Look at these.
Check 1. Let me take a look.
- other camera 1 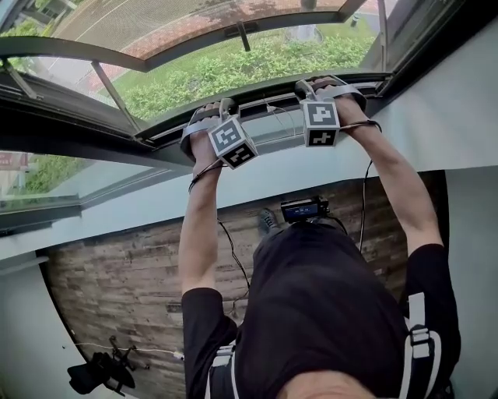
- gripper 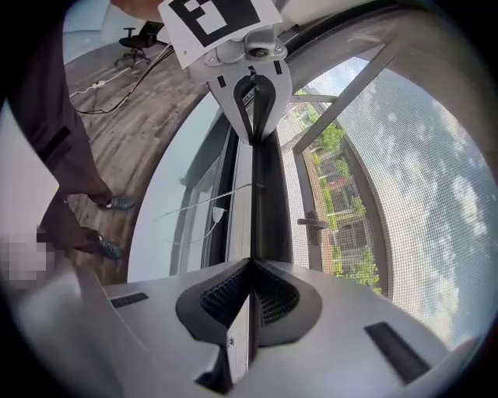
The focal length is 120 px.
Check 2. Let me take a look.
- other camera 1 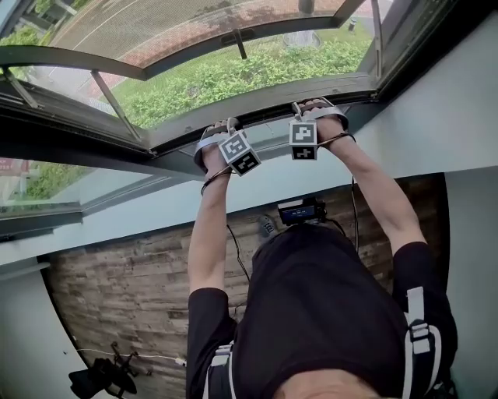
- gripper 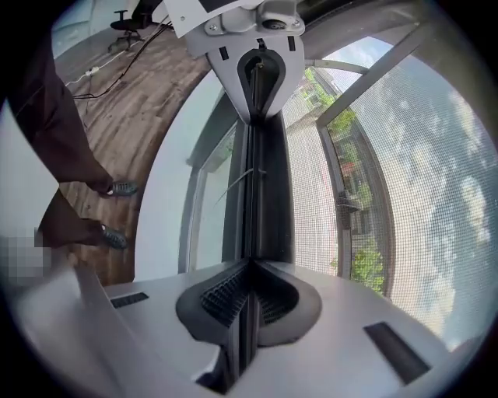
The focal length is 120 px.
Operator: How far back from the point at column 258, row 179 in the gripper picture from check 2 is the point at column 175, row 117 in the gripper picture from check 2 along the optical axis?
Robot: Measured from the camera, the point at column 175, row 117 in the gripper picture from check 2 sits behind the point at column 258, row 179 in the gripper picture from check 2 by 700 mm.
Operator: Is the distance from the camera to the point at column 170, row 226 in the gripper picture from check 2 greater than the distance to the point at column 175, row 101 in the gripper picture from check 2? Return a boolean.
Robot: False
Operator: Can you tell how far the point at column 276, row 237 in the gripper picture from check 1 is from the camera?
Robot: The distance from the camera to the point at column 276, row 237 in the gripper picture from check 1 comes out to 113 mm.
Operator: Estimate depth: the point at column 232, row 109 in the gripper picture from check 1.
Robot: Judging by eye, the point at column 232, row 109 in the gripper picture from check 1 is 121 mm from the camera.
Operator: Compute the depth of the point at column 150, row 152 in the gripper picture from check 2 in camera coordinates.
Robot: The distance between the lens and the point at column 150, row 152 in the gripper picture from check 2 is 730 mm.
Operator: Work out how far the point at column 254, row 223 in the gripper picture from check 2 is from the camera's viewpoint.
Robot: The distance from the camera to the point at column 254, row 223 in the gripper picture from check 2 is 118 mm.
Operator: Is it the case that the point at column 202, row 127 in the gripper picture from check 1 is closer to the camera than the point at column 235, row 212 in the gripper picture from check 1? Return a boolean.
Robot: False
